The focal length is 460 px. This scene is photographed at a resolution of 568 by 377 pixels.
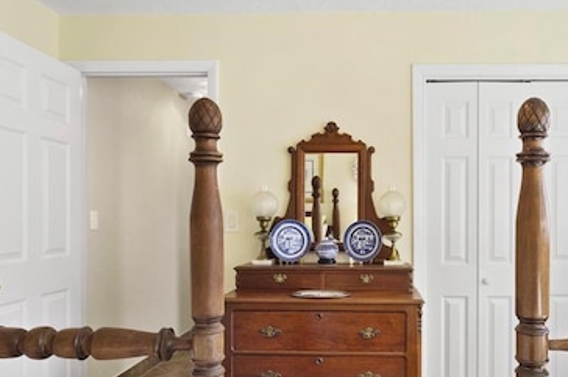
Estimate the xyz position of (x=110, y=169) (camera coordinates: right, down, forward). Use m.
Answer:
(-1.19, -0.12, 3.52)

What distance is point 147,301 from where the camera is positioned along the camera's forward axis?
3.97 meters

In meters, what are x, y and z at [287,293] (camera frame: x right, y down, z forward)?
(0.03, 0.56, 2.41)

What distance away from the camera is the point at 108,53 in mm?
3054

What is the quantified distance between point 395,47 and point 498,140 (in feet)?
2.71

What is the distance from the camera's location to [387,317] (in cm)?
214

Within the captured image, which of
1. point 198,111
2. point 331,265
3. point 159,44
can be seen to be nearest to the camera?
point 198,111

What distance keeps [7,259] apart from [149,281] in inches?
65.5

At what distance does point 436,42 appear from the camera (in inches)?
106

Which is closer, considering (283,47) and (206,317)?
(206,317)

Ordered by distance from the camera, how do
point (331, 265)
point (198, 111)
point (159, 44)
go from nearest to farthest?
1. point (198, 111)
2. point (331, 265)
3. point (159, 44)

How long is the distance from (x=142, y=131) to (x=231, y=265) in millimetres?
1669

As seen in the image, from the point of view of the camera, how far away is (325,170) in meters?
2.76

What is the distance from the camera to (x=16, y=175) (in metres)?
2.54

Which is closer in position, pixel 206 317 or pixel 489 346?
pixel 206 317

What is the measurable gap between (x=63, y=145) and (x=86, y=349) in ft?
6.17

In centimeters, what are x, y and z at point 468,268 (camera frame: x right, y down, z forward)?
(110, 48, 258)

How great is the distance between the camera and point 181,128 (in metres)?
4.77

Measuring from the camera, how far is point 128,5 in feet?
9.52

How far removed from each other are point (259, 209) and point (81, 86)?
135 centimetres

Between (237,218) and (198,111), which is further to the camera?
(237,218)

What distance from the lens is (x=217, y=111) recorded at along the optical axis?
1.28 m

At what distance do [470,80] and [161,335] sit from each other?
224 centimetres
